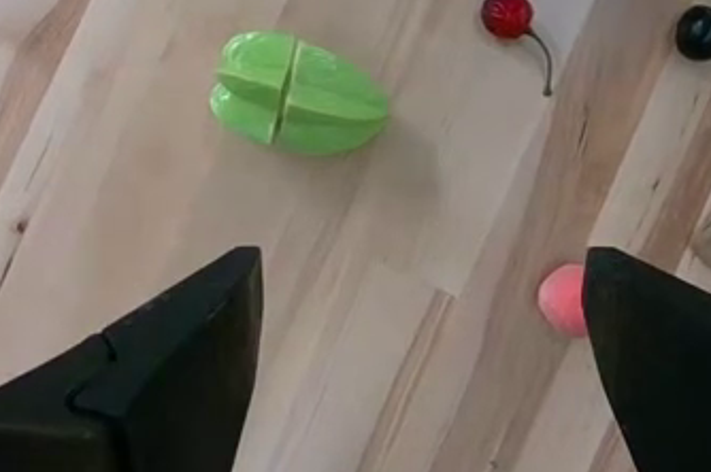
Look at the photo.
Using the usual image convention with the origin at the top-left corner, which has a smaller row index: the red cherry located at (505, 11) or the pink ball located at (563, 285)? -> the red cherry
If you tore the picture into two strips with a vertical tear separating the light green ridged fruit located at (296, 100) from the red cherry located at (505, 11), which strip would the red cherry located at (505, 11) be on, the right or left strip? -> right
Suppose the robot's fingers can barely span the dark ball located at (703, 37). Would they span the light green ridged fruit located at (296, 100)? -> no
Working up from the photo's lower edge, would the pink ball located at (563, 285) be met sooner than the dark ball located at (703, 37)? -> yes
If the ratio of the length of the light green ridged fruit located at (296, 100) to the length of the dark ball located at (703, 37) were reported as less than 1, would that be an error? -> yes
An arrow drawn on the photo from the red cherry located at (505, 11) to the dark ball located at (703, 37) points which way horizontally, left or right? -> right
